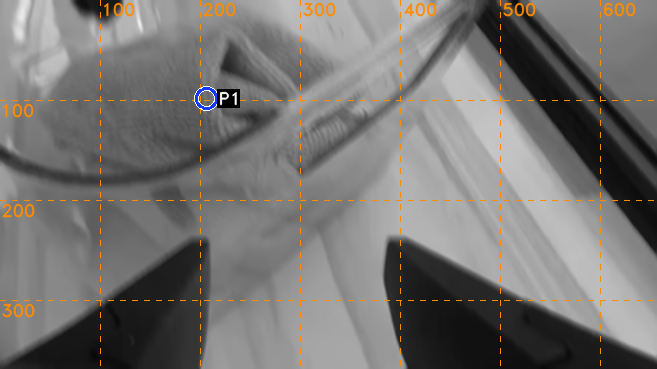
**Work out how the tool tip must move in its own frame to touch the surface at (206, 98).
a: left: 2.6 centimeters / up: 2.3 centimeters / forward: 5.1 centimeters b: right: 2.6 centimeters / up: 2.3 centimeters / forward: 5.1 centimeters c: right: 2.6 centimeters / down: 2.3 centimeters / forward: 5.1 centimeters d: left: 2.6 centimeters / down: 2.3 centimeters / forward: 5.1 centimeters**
a

